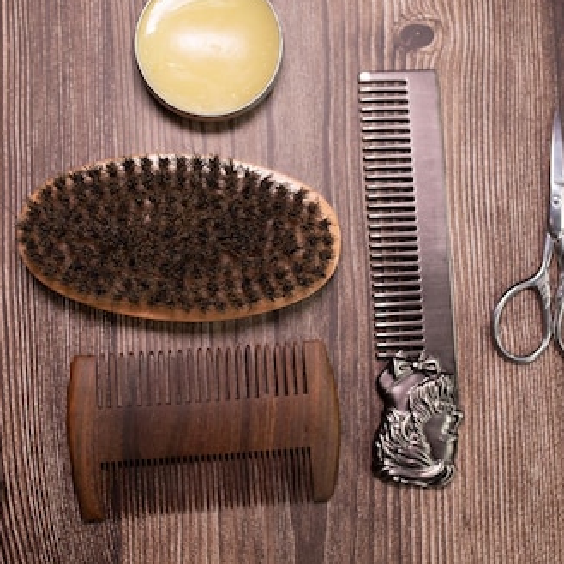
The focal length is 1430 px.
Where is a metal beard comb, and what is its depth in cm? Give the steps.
Pixel: (408, 276)
Edge pixels: (398, 74), (422, 486)
Size in the image = sqrt((422 - 398)^2 + (486 - 74)^2) = 413 px
Physical size: about 15.5 cm
Depth = focal length * physical size / size in the image = 1430 * 15.5 / 413 = 53.7 cm
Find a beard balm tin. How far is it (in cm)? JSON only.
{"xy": [208, 45], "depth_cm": 53.4}
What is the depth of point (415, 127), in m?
0.54
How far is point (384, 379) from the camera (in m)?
0.53
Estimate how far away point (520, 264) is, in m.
0.54
